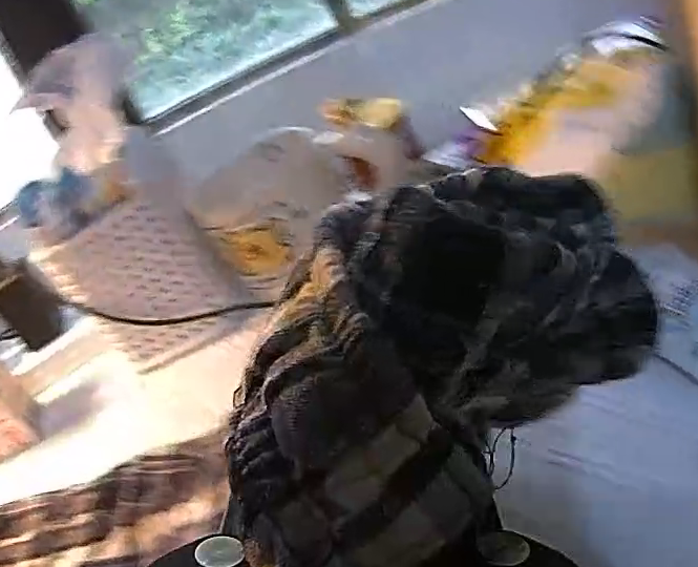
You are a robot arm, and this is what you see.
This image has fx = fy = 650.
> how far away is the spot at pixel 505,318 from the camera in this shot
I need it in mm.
about 93 mm
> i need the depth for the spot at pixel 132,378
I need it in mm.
about 445 mm
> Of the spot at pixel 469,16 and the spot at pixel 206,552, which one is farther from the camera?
the spot at pixel 469,16
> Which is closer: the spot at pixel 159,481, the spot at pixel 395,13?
the spot at pixel 159,481
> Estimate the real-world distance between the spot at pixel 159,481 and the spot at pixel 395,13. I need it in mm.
about 1817 mm
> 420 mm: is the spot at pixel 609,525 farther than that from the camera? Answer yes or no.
no
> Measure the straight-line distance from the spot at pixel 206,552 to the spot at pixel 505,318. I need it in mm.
about 54 mm
